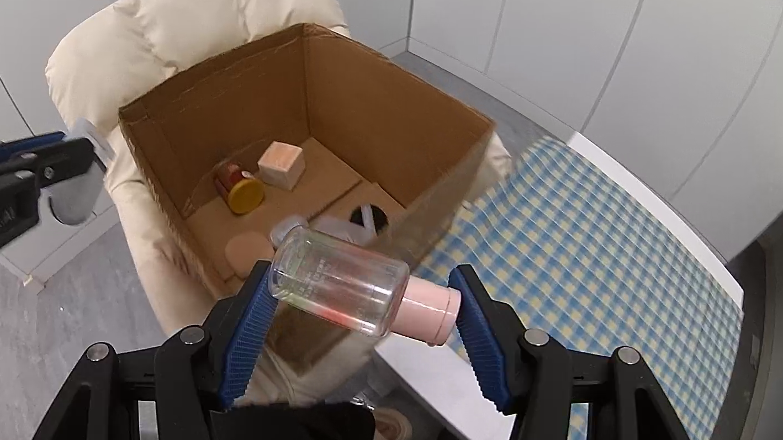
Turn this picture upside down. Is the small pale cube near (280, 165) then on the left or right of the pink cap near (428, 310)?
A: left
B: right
B: right
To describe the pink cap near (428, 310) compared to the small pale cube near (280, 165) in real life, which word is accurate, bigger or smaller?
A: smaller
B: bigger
A: smaller
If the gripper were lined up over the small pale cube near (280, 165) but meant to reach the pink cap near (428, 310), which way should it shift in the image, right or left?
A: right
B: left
A: right
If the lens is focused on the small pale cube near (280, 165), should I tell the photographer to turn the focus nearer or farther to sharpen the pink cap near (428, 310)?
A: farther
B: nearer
B: nearer
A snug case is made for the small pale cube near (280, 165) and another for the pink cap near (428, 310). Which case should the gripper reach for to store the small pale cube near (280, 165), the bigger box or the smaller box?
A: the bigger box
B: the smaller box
A: the bigger box
